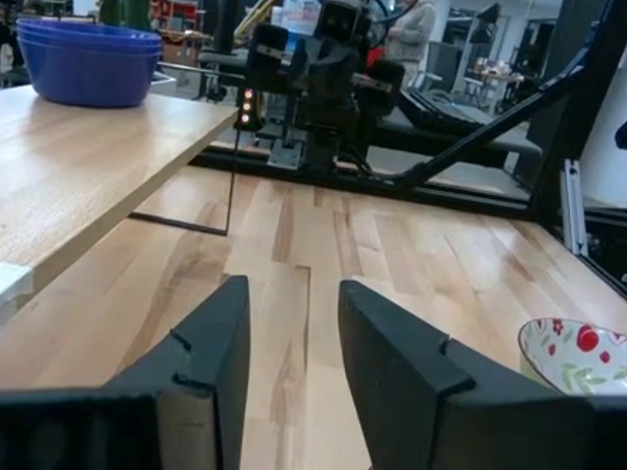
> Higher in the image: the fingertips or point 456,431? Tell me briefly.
The fingertips are higher in the image.
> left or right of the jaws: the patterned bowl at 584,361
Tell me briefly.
The patterned bowl at 584,361? right.
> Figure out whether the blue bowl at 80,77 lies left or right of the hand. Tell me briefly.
Easy: left.
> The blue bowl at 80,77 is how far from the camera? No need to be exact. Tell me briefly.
It's 38 centimetres away.
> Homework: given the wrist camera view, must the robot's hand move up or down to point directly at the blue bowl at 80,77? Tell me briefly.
The answer is up.
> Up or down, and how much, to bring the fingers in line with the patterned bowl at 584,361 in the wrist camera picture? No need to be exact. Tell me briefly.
Shift 15 centimetres down to line up.
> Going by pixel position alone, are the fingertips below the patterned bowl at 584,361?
No.
